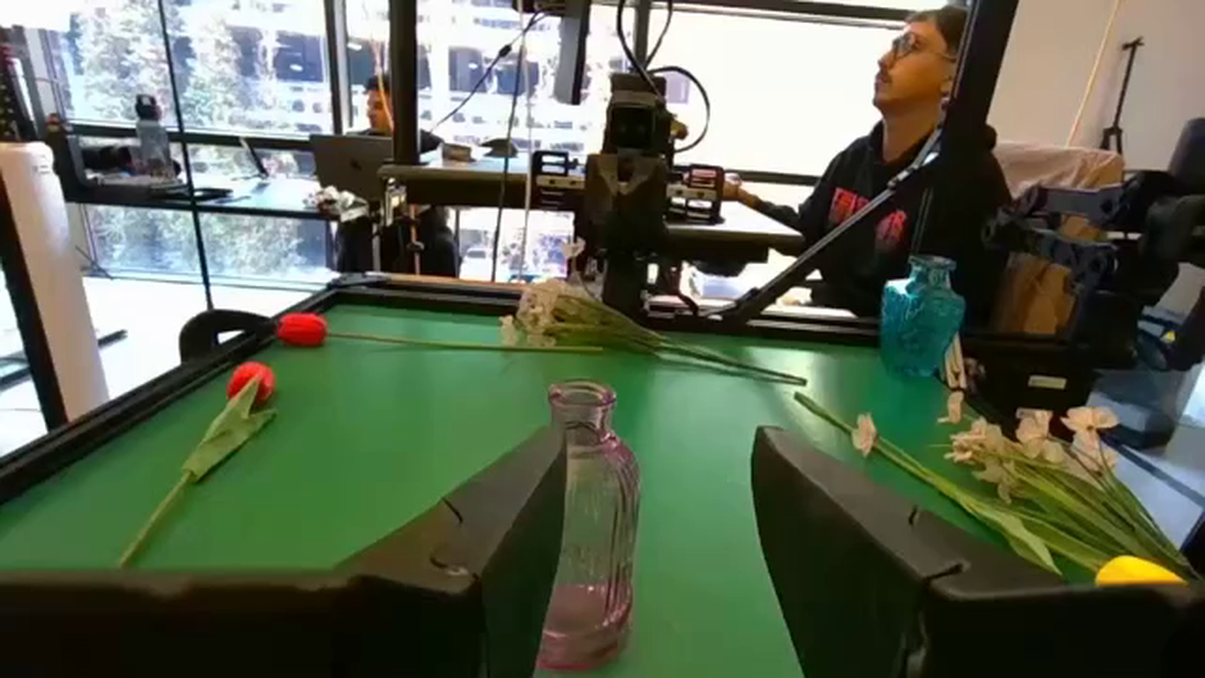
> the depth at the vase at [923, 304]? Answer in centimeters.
67.4
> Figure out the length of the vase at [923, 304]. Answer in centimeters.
13.4
